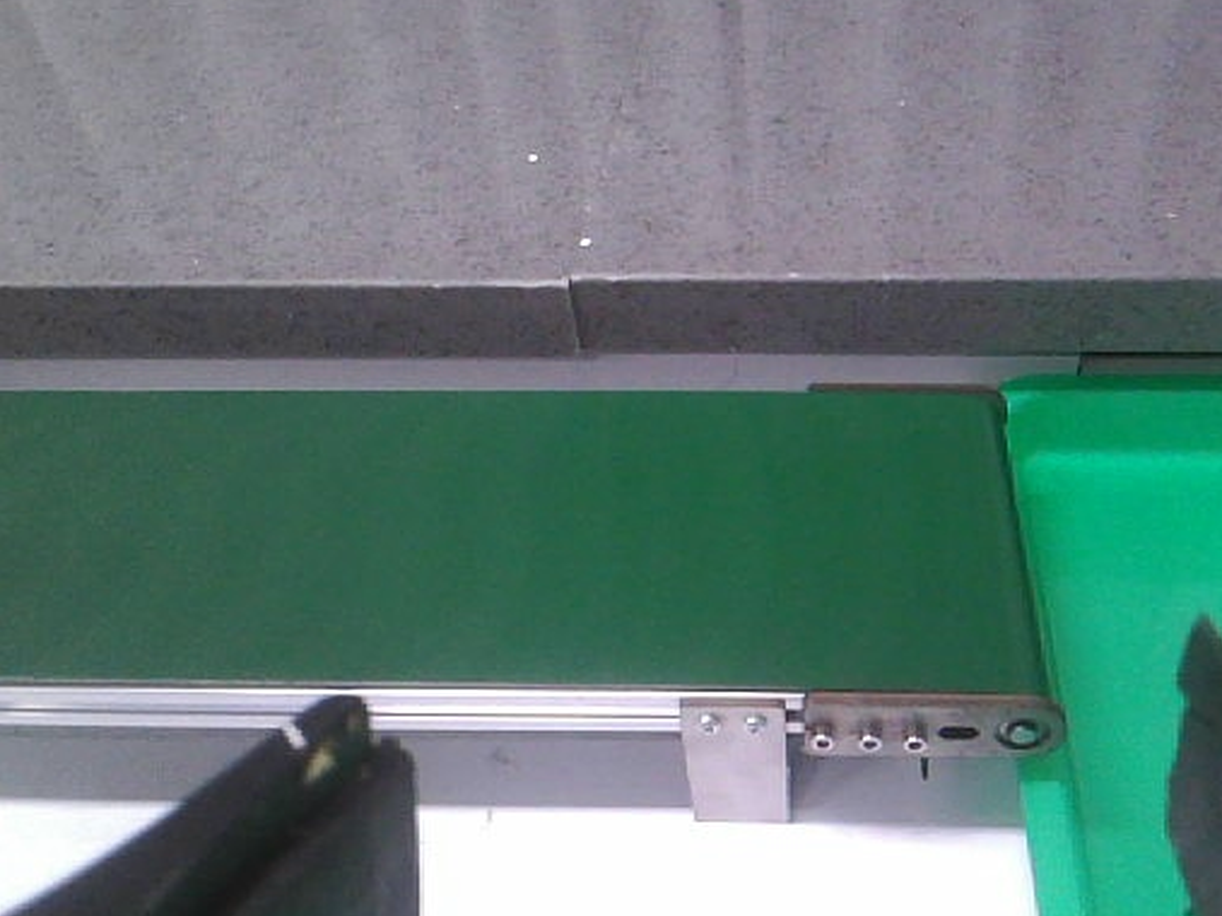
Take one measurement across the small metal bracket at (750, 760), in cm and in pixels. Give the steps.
True size ~ 3.3 cm
Edges: (685, 760), (786, 760)
Apparent size = 786 - 685 = 101 px
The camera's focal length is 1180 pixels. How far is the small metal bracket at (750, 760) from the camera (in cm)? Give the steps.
Distance = focal length * true size / apparent size = 1180 * 3.3 / 101 = 38.6 cm
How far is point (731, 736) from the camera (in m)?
0.380
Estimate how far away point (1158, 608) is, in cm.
48.1
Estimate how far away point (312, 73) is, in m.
0.668
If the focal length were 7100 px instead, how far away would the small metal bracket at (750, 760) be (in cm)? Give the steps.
Distance = focal length * true size / apparent size = 7100 * 3.3 / 101 = 232.0 cm
